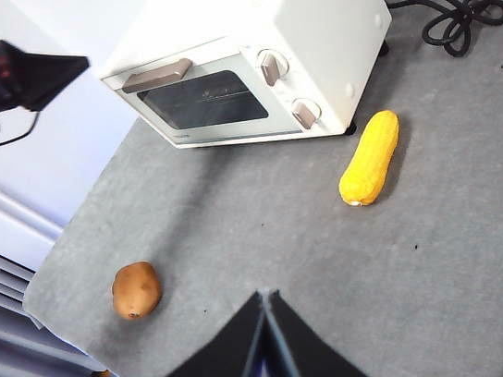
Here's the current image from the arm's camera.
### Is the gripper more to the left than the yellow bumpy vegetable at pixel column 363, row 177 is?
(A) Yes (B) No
A

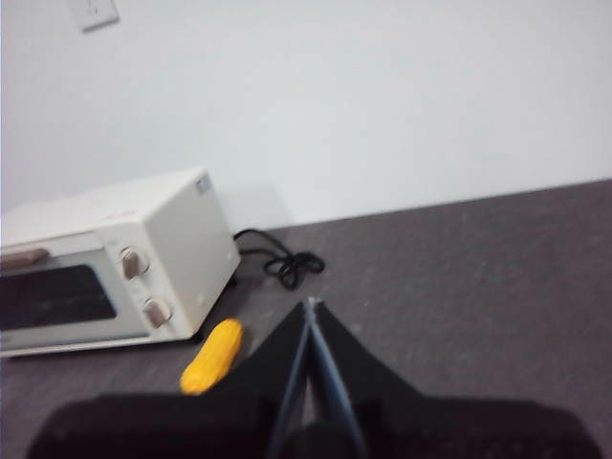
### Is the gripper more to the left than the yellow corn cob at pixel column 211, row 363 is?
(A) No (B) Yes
A

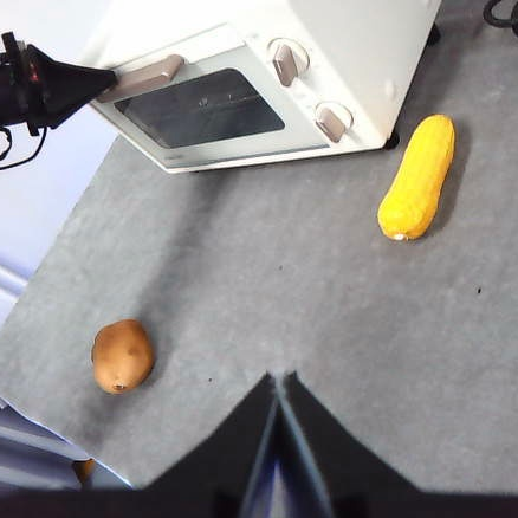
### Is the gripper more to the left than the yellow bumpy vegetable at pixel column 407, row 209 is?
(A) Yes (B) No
A

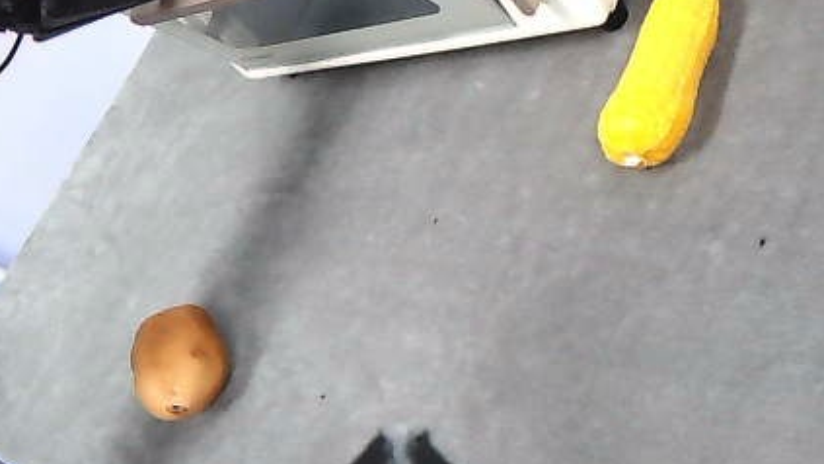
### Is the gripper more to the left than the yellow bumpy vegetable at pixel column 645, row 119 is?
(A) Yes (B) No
A

